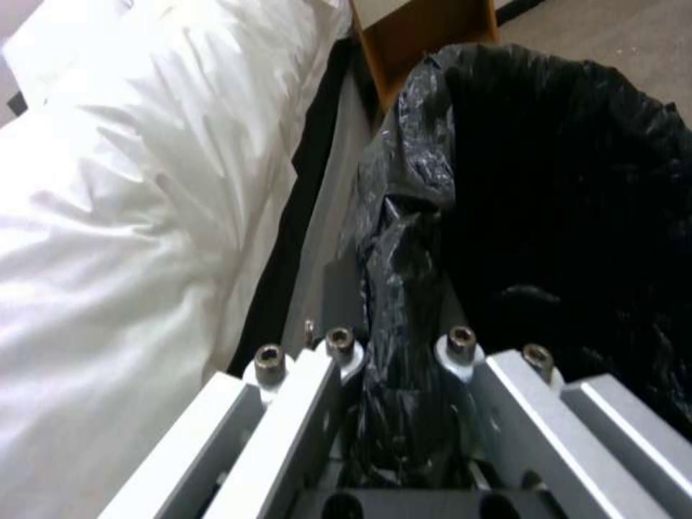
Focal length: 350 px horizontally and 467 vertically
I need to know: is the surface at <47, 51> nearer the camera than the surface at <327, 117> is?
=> No
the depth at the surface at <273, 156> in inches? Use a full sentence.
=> By my estimate, the surface at <273, 156> is 20.5 inches from the camera.
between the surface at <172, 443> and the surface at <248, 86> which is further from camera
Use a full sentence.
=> Between the surface at <172, 443> and the surface at <248, 86>, the greater distance from the camera belongs to the surface at <248, 86>.
